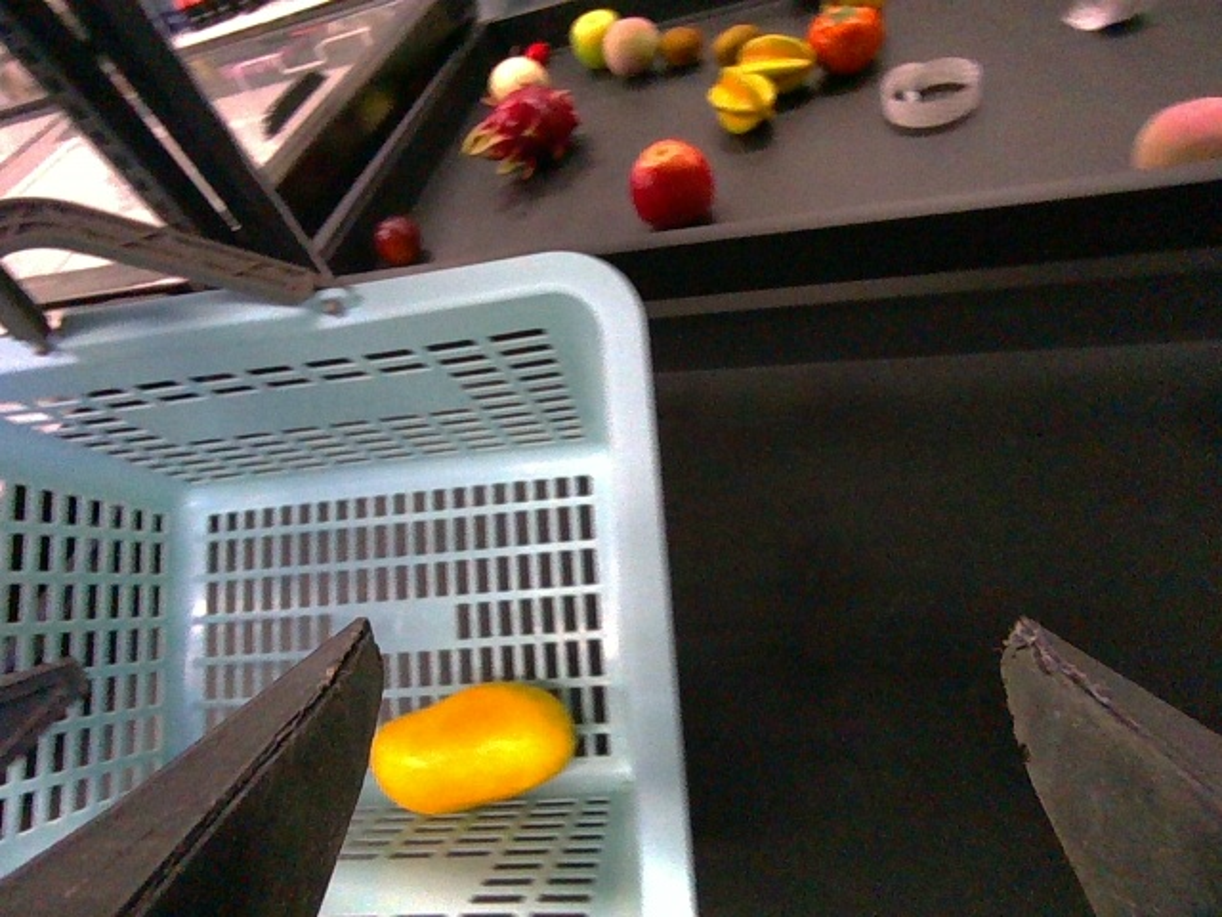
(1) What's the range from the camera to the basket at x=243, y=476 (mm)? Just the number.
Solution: 496
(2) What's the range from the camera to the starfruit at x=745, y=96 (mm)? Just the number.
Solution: 912
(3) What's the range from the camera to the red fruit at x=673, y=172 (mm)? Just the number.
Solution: 819
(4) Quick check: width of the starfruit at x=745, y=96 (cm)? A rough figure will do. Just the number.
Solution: 7
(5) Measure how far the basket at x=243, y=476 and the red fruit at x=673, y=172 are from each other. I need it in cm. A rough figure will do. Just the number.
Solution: 55
